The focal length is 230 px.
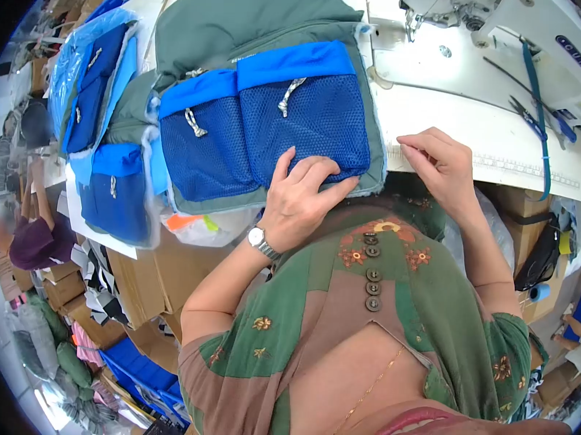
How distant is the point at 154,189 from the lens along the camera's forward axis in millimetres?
343

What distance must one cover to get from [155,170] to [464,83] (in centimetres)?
51.1

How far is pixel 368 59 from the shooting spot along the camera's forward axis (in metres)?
0.23

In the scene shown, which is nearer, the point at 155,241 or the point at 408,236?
the point at 408,236

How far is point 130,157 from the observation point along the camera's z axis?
30.5 centimetres

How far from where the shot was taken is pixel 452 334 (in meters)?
0.14

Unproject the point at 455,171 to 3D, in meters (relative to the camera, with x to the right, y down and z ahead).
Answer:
(0.165, -0.046, 0.178)

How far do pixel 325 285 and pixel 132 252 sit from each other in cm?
43.1

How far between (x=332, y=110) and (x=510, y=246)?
25.83 inches

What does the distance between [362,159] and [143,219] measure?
1.277 ft

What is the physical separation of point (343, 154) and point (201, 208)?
0.23m

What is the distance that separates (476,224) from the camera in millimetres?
202

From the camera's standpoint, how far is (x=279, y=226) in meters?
0.27

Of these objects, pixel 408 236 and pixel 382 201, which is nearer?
pixel 408 236

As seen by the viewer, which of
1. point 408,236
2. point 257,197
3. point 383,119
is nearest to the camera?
point 408,236

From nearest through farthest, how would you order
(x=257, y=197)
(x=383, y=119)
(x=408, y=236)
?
(x=408, y=236)
(x=383, y=119)
(x=257, y=197)

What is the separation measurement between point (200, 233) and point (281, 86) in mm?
543

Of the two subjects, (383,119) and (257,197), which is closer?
(383,119)

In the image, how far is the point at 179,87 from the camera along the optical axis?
0.26 metres

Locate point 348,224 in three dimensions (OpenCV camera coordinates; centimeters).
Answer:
(9.0, 1.1, 33.9)

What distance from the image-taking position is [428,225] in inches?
15.55

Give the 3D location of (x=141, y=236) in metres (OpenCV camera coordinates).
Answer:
(-0.296, 0.039, 0.373)

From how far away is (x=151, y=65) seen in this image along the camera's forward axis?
0.959 ft
